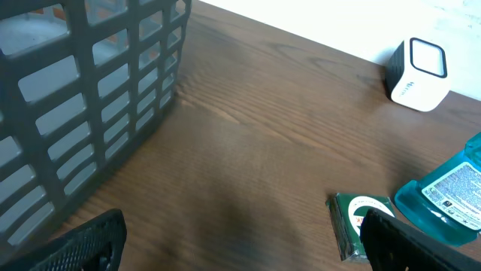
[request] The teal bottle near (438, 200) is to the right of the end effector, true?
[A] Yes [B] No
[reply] [A]
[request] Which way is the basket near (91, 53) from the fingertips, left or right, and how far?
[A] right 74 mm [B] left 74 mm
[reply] [B]
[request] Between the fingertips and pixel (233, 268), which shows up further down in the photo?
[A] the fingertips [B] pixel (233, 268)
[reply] [B]
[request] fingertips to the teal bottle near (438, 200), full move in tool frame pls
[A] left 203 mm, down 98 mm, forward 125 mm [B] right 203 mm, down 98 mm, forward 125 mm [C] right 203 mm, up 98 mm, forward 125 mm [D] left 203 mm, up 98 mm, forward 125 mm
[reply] [B]
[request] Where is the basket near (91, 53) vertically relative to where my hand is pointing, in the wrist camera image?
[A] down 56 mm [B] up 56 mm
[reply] [B]
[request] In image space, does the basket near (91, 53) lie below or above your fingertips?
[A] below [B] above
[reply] [B]
